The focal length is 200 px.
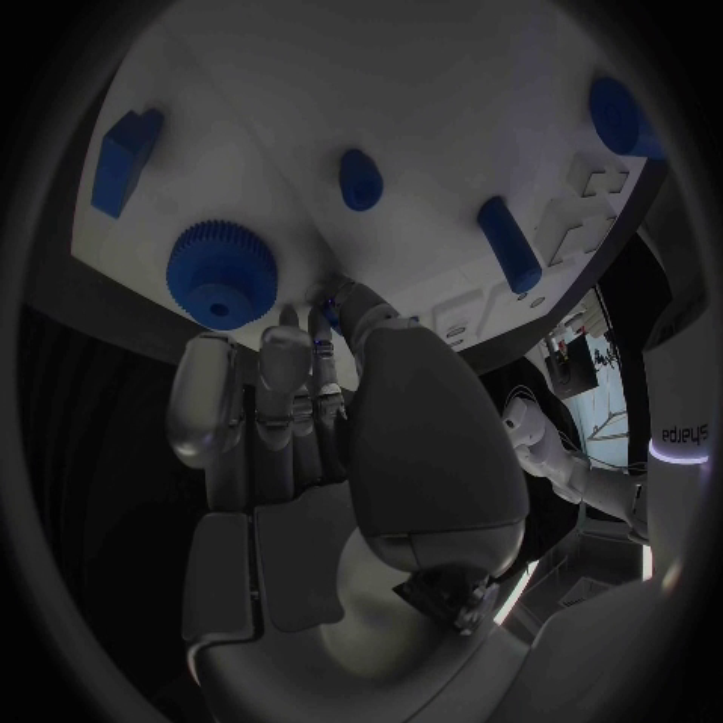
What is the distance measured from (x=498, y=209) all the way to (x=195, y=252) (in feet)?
0.469

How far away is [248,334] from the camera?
0.151 m

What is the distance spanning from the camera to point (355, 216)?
0.077 m

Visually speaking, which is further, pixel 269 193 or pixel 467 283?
pixel 467 283

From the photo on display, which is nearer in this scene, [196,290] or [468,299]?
[196,290]

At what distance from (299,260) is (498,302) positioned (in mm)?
198

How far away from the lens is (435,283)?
154mm

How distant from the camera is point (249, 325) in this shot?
0.467 feet

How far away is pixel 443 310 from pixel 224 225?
7.11 inches

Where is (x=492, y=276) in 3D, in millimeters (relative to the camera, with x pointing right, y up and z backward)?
(122, 63, -158)

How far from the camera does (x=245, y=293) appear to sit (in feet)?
0.290

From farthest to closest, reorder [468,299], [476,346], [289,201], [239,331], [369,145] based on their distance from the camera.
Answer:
[476,346] > [468,299] > [239,331] > [289,201] > [369,145]

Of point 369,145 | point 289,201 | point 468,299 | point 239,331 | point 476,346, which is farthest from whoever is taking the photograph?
point 476,346

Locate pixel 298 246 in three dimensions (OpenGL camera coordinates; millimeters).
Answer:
(-34, 50, -99)

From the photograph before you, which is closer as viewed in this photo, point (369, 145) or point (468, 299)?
point (369, 145)

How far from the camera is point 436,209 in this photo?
0.079 metres

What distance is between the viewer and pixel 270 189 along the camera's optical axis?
68 millimetres

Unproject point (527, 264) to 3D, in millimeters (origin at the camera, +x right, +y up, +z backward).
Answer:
(72, 34, -66)

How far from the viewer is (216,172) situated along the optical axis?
0.174 feet

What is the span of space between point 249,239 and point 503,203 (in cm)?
13.3

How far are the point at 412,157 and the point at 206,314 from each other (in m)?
0.115

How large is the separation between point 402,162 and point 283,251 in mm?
70

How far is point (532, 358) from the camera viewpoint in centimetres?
127.9
